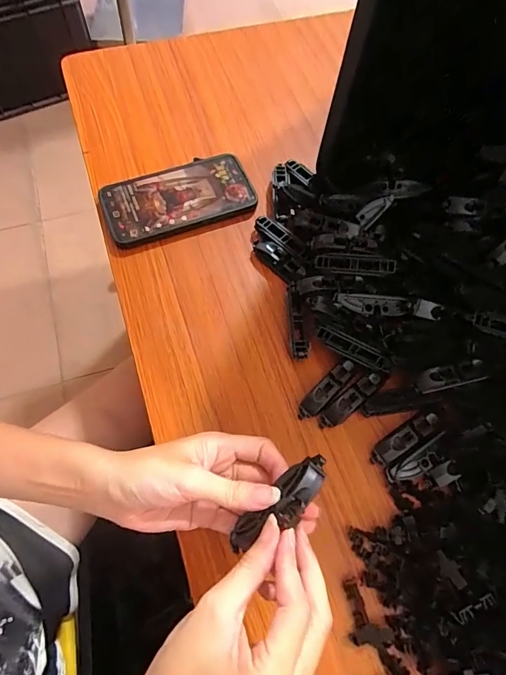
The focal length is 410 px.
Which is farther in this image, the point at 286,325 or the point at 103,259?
the point at 103,259

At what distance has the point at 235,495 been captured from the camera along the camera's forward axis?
0.844 feet

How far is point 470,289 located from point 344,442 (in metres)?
0.183

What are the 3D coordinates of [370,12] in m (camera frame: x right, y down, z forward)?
(0.087, -0.241, 0.302)

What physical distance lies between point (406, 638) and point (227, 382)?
0.235 meters

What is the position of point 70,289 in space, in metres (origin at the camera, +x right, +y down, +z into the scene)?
(-0.503, -0.133, 1.126)

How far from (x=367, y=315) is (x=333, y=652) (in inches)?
10.37

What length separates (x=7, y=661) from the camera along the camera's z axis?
1.314 ft

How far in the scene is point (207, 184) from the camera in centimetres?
45.1

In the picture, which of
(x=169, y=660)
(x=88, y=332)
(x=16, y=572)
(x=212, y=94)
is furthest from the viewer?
(x=88, y=332)

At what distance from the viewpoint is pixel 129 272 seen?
41.6 cm

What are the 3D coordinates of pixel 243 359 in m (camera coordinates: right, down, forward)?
(-0.009, 0.021, 0.382)

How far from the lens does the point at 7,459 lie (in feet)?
0.924

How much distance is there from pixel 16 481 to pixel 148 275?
0.712 ft

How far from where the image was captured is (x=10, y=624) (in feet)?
1.344

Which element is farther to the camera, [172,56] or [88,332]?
[88,332]

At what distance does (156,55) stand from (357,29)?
35.5cm

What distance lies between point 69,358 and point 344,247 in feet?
2.851

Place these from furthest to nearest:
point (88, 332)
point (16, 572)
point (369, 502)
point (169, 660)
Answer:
point (88, 332) > point (16, 572) > point (369, 502) > point (169, 660)

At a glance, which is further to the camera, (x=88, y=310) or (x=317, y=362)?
(x=88, y=310)

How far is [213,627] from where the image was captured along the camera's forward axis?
210 millimetres

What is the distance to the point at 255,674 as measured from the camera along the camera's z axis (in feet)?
0.628

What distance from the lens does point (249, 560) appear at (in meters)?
0.233
